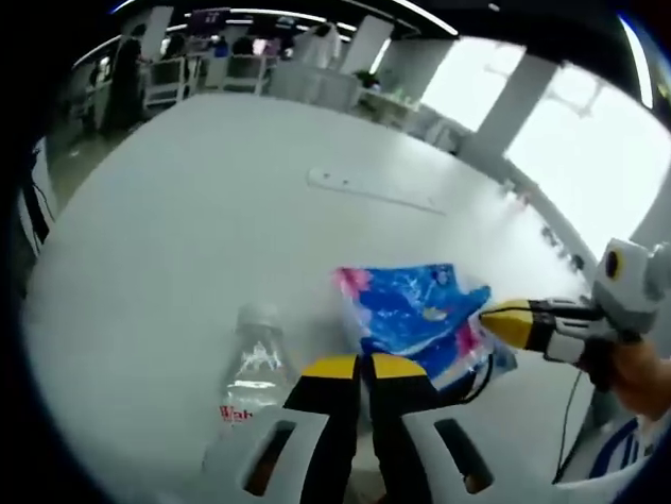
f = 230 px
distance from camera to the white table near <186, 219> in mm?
221 mm
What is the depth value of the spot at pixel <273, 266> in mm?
221 mm
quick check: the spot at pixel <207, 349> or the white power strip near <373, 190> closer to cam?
the spot at pixel <207, 349>
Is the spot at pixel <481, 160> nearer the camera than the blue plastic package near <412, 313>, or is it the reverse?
the blue plastic package near <412, 313>
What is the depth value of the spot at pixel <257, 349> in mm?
124 mm
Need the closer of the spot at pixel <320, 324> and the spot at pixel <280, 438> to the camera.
the spot at pixel <280, 438>
